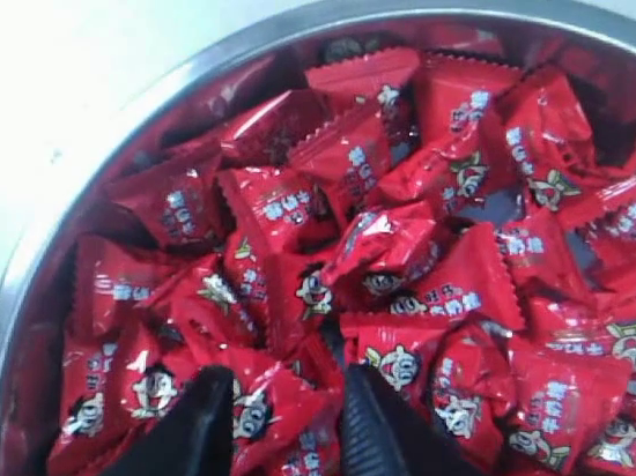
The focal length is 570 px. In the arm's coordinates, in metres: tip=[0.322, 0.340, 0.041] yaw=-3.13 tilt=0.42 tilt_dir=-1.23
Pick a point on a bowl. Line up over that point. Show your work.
Bowl: pixel (611, 54)
Going straight down, the gripper lands at: (301, 382)
Gap right in the image ≈ 0.075 m
Gap up in the image ≈ 0.085 m
Image right, in the arm's axes = (cos(yaw), sin(yaw)) = (cos(-3.13), sin(-3.13)) = (-1.000, -0.012)
Image up, in the arm's axes = (-sin(yaw), cos(yaw)) = (0.012, -1.000)
Move = gap right × image right + gap up × image up = 0.075 × (-1.000, -0.012) + 0.085 × (0.012, -1.000) = (-0.074, -0.086) m
Goal = tip + move = (0.322, 0.340) + (-0.074, -0.086) = (0.248, 0.254) m
Distance to move = √((-0.074)² + (-0.086)²) = 0.113 m
Lined up before the move (within 0.02 m)? 0.113 ≥ 0.02, so no
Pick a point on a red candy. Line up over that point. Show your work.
Red candy: pixel (344, 156)
Going straight down, the gripper lands at: (301, 382)
Gap right in the image ≈ 0.009 m
Gap up in the image ≈ 0.060 m
Image right, in the arm's axes = (cos(yaw), sin(yaw)) = (cos(-3.13), sin(-3.13)) = (-1.000, -0.012)
Image up, in the arm's axes = (-sin(yaw), cos(yaw)) = (0.012, -1.000)
Move = gap right × image right + gap up × image up = 0.009 × (-1.000, -0.012) + 0.060 × (0.012, -1.000) = (-0.008, -0.060) m
Goal = tip + move = (0.322, 0.340) + (-0.008, -0.060) = (0.314, 0.280) m
Distance to move = √((-0.008)² + (-0.060)²) = 0.061 m
Lined up before the move (within 0.02 m)? 0.061 ≥ 0.02, so no
